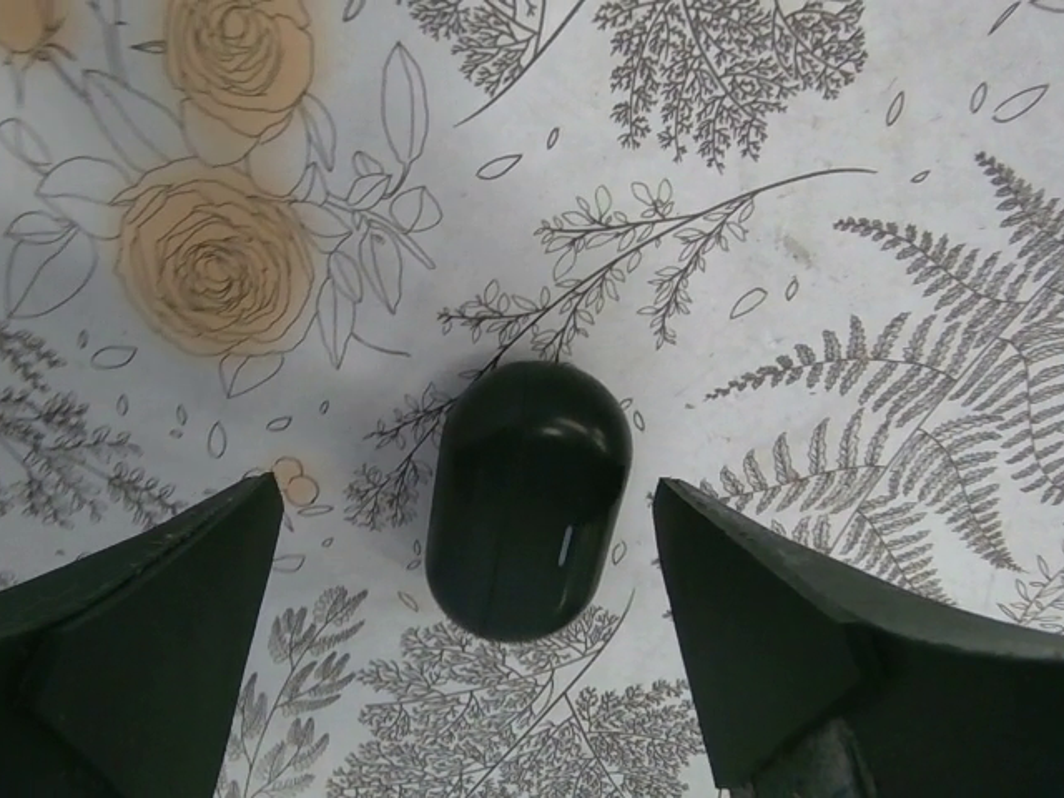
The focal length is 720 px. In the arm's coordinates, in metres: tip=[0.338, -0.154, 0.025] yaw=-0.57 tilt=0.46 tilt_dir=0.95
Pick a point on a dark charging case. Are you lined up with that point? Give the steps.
Dark charging case: pixel (527, 499)
Spot straight below the gripper: (463, 496)
Error right in the picture ≈ 0.013 m
Error up in the picture ≈ 0.002 m
Picture right, in the arm's axes = (cos(yaw), sin(yaw)) = (cos(-0.57), sin(-0.57)) = (0.842, -0.540)
Picture up, in the arm's axes = (-sin(yaw), cos(yaw)) = (0.540, 0.842)
Move = error right × picture right + error up × picture up = 0.013 × (0.842, -0.540) + 0.002 × (0.540, 0.842) = (0.012, -0.005) m
Target = tip + move = (0.338, -0.154) + (0.012, -0.005) = (0.350, -0.159) m
Length of the move = √(0.012² + (-0.005)²) = 0.013 m
Lined up (within 0.02 m)? 0.013 < 0.02, so yes
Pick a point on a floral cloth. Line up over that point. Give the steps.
Floral cloth: pixel (847, 200)
Spot straight below the gripper: (463, 496)
Error right in the picture ≈ 0.076 m
Error up in the picture ≈ 0.057 m
Picture right, in the arm's axes = (cos(yaw), sin(yaw)) = (cos(-0.57), sin(-0.57)) = (0.842, -0.540)
Picture up, in the arm's axes = (-sin(yaw), cos(yaw)) = (0.540, 0.842)
Move = error right × picture right + error up × picture up = 0.076 × (0.842, -0.540) + 0.057 × (0.540, 0.842) = (0.095, 0.007) m
Target = tip + move = (0.338, -0.154) + (0.095, 0.007) = (0.433, -0.147) m
Length of the move = √(0.095² + 0.007²) = 0.095 m
Lined up before the move (within 0.02 m)? 0.095 ≥ 0.02, so no
